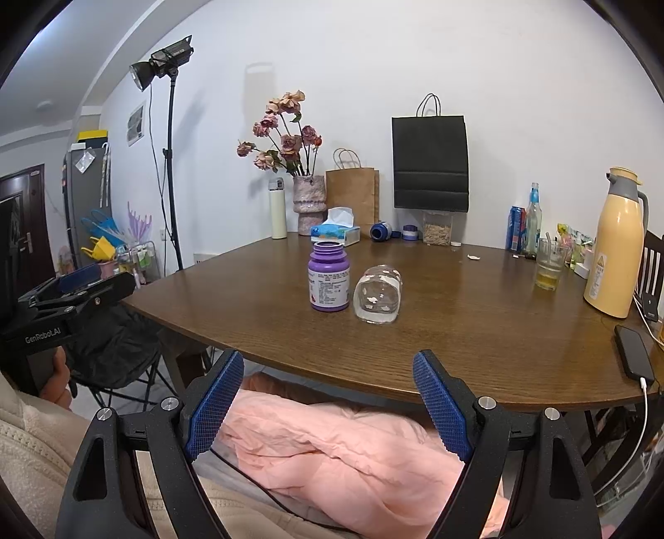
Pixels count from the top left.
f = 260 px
The purple-lidded jar stays put; to reach it, must the tissue box at x=321, y=232 move farther from the camera or closer to it?

closer

Does the width of the purple-lidded jar exceed 1 in?

yes

